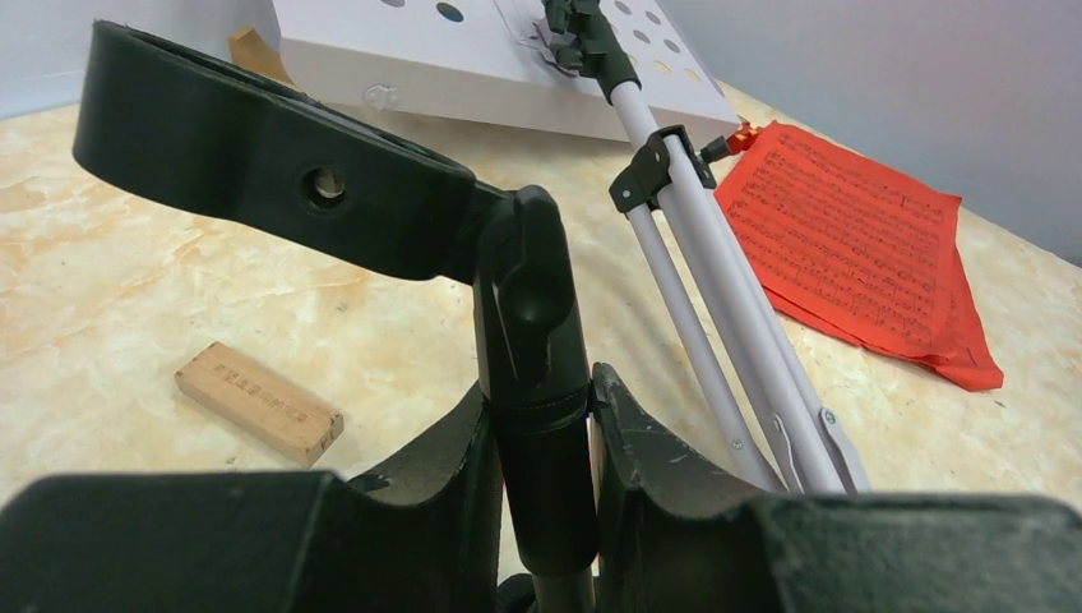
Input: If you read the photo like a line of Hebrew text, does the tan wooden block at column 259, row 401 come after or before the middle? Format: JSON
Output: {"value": "after"}
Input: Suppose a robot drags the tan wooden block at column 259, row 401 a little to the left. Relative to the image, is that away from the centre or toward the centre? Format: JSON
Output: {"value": "away from the centre"}
